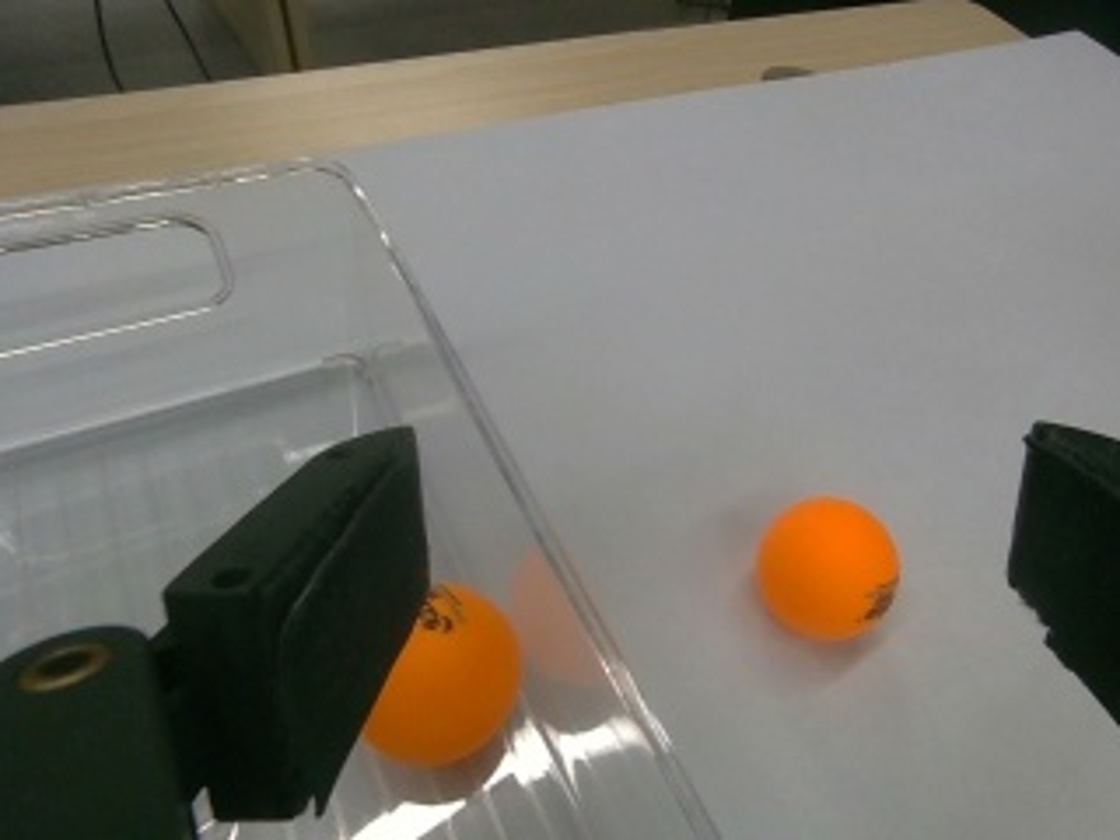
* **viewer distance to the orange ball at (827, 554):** 204 mm
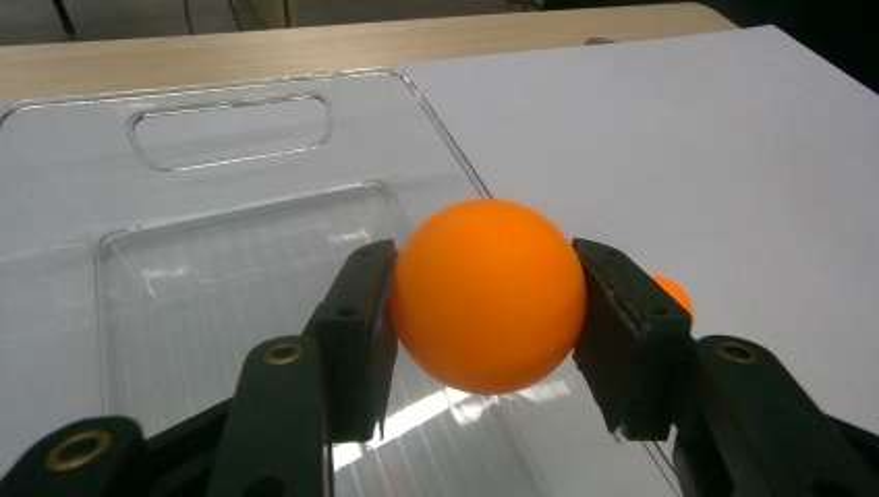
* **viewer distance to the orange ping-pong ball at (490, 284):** 70 mm
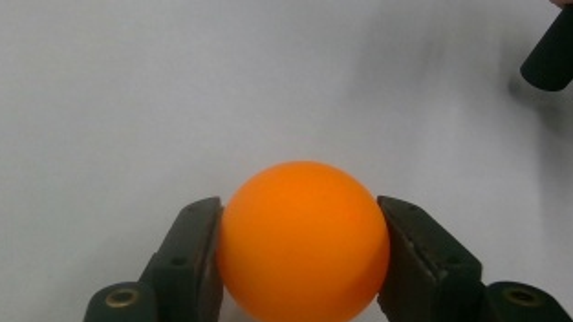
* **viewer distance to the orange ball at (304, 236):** 69 mm
